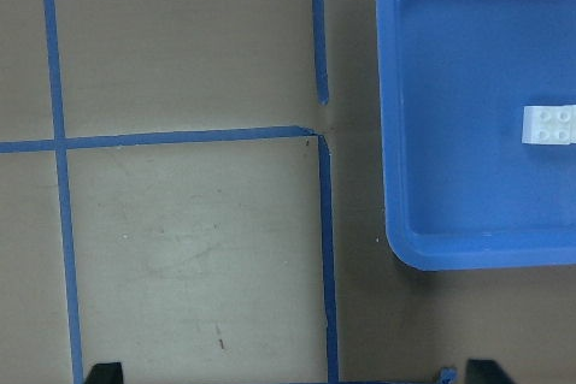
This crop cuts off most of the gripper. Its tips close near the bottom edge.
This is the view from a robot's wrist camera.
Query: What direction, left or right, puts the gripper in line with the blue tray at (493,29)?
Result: Right!
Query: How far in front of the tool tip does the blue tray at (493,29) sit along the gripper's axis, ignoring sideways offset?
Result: Something like 33.9 cm.
